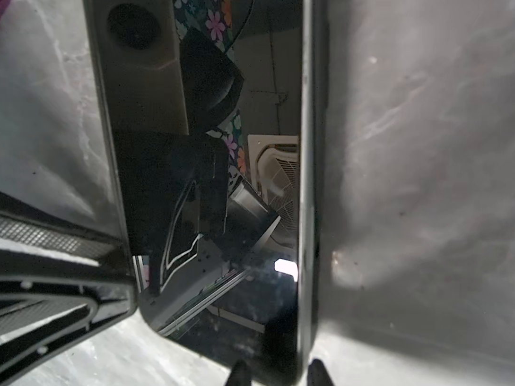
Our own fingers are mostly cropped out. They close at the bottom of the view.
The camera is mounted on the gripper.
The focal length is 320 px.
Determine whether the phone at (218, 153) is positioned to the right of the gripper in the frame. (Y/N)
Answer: N.
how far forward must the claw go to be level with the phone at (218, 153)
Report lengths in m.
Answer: 0.028m forward.
